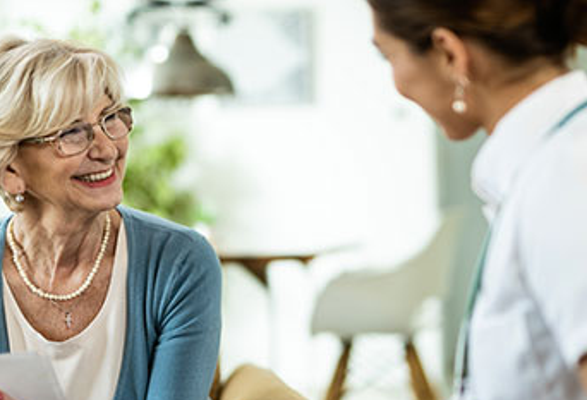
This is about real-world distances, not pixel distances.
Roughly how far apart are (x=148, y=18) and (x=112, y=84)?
4.74 m

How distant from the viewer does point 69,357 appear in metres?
1.77

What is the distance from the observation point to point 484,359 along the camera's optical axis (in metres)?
1.08

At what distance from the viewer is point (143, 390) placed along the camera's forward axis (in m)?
1.75

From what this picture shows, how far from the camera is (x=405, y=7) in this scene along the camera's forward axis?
3.89 feet

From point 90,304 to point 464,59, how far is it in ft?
2.97

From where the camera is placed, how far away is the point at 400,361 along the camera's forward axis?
6.29 m

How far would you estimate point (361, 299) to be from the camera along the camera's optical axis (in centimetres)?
473

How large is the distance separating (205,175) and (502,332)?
5.47 m

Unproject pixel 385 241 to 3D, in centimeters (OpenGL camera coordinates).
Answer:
(55, -25, -633)

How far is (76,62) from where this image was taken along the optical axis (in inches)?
70.4

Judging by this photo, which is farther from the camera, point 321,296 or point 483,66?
point 321,296

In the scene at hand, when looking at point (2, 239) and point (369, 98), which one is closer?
point (2, 239)

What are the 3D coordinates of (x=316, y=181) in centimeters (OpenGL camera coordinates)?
(14, 11, -642)

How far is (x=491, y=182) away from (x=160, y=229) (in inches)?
32.9

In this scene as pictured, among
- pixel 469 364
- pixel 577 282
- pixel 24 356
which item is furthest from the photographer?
pixel 24 356

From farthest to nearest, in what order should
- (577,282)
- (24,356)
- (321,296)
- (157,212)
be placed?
(157,212)
(321,296)
(24,356)
(577,282)

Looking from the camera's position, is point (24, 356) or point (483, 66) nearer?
point (483, 66)

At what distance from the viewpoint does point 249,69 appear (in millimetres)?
6498

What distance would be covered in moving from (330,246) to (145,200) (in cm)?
177

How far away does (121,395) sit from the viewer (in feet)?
5.68

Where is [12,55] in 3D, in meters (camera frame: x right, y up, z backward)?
(-0.47, 0.24, -1.79)
